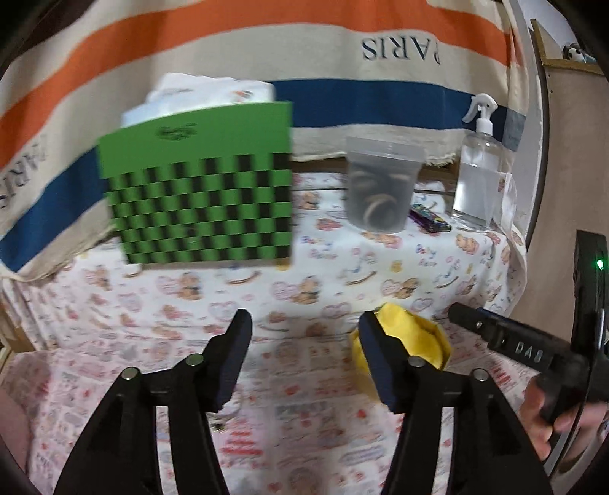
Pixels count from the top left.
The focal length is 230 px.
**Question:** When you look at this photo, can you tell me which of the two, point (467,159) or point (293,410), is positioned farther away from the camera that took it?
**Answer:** My answer is point (467,159).

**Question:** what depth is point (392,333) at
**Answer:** It's roughly 270 mm from the lens.

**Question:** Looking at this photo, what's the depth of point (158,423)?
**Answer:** Looks like 162 mm.

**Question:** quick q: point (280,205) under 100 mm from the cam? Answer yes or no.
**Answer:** no

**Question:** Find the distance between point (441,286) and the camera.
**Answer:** About 276 mm.

